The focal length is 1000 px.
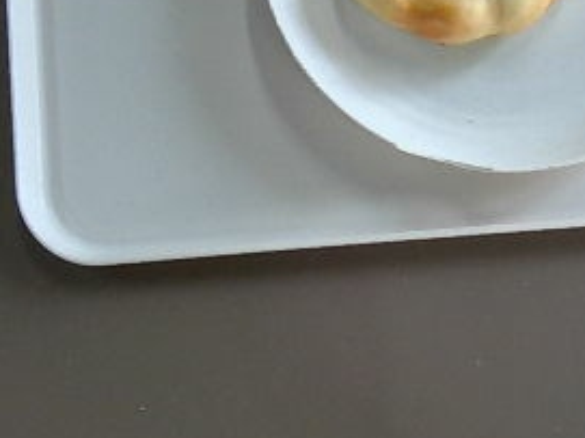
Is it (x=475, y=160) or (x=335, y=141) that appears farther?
(x=335, y=141)

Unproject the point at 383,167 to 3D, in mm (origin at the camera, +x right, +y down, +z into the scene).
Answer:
(38, -21, 414)

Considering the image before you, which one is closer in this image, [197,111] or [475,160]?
[475,160]

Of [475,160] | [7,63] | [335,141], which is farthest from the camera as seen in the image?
[7,63]

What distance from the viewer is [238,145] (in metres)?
0.425

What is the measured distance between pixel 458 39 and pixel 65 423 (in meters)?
0.225

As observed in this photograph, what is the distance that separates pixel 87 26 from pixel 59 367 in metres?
0.145

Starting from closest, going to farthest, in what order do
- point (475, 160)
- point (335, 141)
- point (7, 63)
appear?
point (475, 160)
point (335, 141)
point (7, 63)

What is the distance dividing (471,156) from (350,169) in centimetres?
5.2

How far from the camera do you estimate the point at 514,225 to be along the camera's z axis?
0.391m

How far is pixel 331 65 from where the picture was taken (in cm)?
41.2

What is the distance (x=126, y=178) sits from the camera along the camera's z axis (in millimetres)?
431

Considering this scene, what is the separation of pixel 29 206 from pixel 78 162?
28 millimetres

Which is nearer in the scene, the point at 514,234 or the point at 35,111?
the point at 514,234

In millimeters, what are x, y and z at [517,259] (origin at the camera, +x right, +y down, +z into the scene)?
(91, 16, 401)

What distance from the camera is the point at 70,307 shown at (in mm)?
428

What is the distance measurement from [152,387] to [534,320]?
6.31 inches

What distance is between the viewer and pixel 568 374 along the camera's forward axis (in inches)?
15.38

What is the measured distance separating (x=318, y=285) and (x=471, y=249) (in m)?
0.065

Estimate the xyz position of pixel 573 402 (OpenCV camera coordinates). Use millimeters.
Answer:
(113, 73, 389)

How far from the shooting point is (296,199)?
1.370ft

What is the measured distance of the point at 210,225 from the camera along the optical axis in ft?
1.384

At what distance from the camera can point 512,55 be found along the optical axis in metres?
0.408
